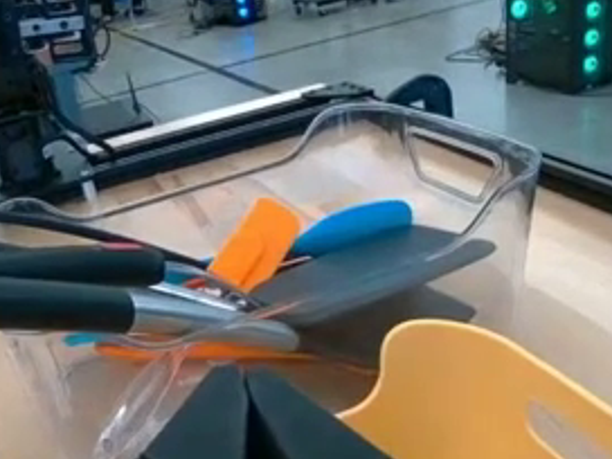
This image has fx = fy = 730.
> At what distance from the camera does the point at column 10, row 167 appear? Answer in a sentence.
The depth of the point at column 10, row 167 is 27.1 inches.
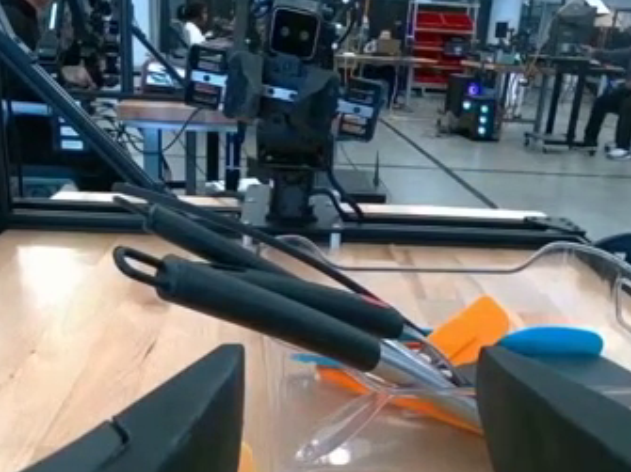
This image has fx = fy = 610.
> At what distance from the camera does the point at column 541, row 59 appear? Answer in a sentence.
The depth of the point at column 541, row 59 is 189.8 inches.
